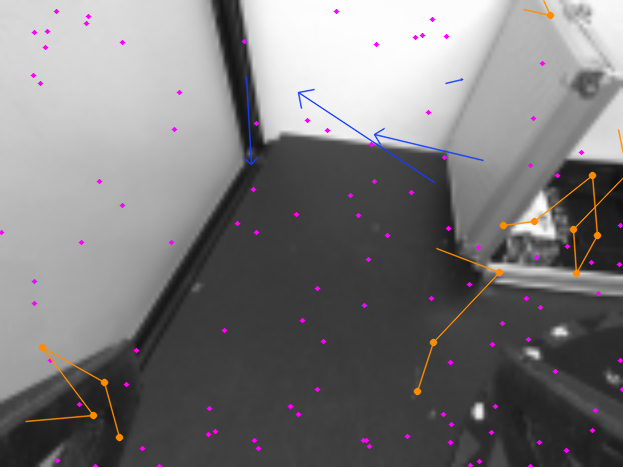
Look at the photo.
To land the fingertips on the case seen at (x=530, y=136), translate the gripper 16.5 centimetres right, 1.4 centimetres up and 23.0 centimetres forward.
